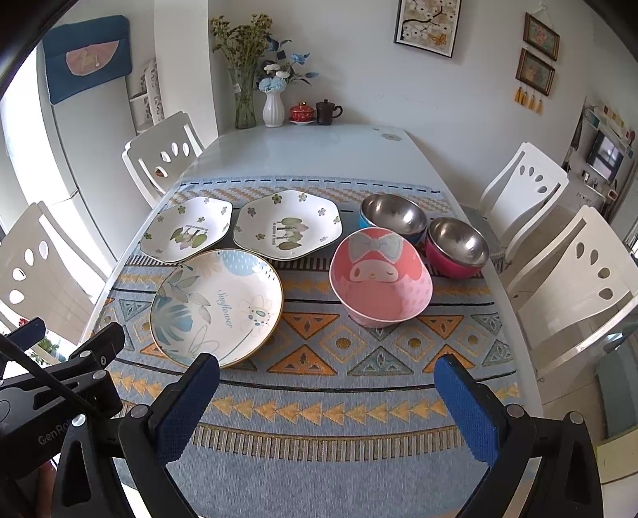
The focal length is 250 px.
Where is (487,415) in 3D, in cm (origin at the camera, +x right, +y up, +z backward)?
(5.6, -5.0, -5.8)

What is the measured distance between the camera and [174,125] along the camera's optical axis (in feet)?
2.253

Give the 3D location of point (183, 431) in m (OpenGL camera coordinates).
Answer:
(-0.051, -0.062, -0.068)

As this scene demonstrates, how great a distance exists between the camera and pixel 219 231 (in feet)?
1.481

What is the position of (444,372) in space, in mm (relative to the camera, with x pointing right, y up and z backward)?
(54, -48, -92)

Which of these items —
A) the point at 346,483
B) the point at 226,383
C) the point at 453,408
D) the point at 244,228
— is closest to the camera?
the point at 453,408

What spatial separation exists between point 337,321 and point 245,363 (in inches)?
5.40

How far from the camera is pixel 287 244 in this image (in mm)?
437

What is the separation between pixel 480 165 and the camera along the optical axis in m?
1.086

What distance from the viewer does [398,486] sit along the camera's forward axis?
186 millimetres

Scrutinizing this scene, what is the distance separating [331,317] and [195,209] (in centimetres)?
37.4

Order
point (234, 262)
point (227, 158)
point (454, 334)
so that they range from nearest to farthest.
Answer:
point (454, 334) → point (234, 262) → point (227, 158)

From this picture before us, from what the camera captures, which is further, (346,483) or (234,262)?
(234,262)

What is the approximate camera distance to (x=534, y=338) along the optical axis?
60.2 cm

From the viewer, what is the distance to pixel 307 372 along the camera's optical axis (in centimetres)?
29.2

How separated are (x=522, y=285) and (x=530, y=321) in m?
0.142

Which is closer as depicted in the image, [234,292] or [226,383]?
[226,383]

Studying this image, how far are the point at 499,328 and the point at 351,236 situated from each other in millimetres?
289

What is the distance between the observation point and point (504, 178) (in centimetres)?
100.0

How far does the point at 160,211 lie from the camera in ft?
1.738

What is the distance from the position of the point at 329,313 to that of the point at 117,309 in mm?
369

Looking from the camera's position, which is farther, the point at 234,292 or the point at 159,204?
the point at 159,204

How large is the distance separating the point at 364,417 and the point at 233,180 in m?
0.609
